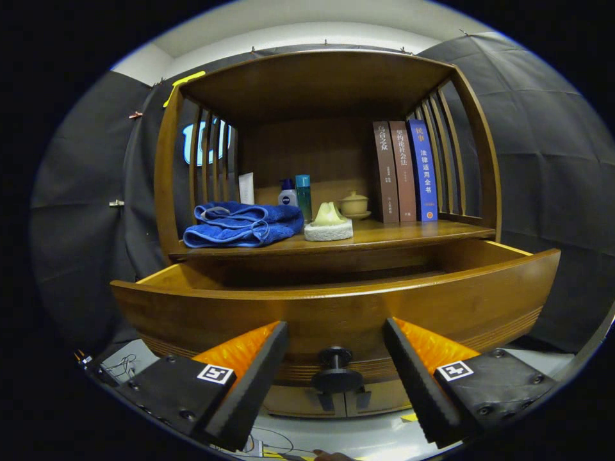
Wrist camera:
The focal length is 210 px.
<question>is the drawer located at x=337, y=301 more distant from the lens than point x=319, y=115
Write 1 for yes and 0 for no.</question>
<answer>0</answer>
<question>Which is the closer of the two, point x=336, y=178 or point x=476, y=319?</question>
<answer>Point x=476, y=319.</answer>
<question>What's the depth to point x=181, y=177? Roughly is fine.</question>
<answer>About 93 centimeters.</answer>
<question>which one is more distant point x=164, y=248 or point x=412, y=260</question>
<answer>Point x=412, y=260.</answer>
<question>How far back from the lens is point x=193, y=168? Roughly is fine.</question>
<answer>About 37 centimeters.</answer>
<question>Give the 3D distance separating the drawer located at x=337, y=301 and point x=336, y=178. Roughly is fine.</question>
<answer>About 50 centimeters.</answer>
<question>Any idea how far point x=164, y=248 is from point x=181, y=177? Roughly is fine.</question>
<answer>About 85 centimeters.</answer>
